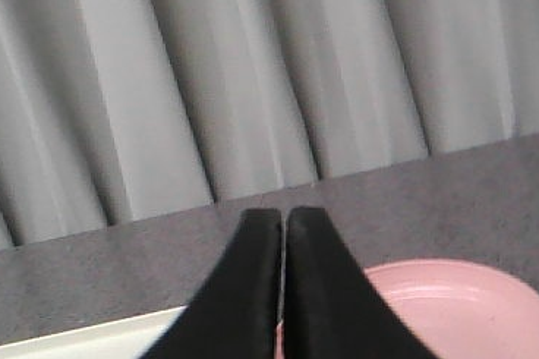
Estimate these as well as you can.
Need the vertical delta between the gripper's pointing axis and the pink plate in gripper coordinates. Spell it out.
down by twenty-seven centimetres
Report the distance the pink plate lies ahead of the fingertips along the gripper's heading. Spell it out.
thirty-one centimetres
I need to center on the pink plate. Shift left or right?
right
